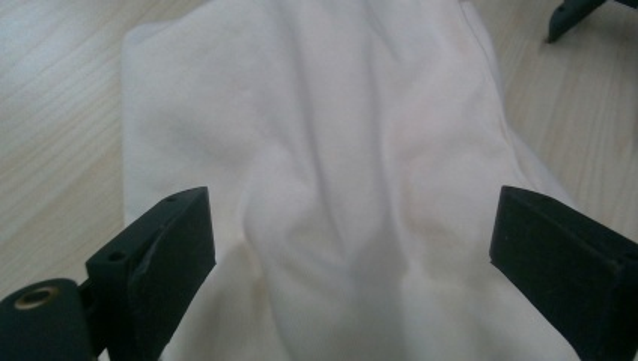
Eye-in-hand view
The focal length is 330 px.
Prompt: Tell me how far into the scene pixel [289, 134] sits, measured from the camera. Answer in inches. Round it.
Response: 7 in

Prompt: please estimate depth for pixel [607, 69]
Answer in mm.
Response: 209 mm

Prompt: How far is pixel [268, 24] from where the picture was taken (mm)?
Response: 199 mm

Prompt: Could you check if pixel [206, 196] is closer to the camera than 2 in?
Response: no

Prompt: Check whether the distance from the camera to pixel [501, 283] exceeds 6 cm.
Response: yes

